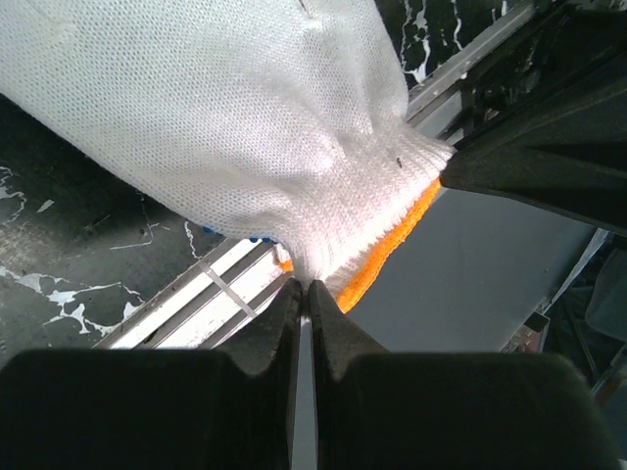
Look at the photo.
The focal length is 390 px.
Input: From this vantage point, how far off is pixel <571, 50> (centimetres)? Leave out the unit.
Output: 26.5
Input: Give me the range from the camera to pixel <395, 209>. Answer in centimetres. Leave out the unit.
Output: 15.1
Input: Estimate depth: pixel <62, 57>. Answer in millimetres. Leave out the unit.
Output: 113
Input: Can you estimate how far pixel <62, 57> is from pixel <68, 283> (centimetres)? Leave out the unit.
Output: 8.7
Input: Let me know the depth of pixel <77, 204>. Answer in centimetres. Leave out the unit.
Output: 14.4
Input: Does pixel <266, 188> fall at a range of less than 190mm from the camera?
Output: yes
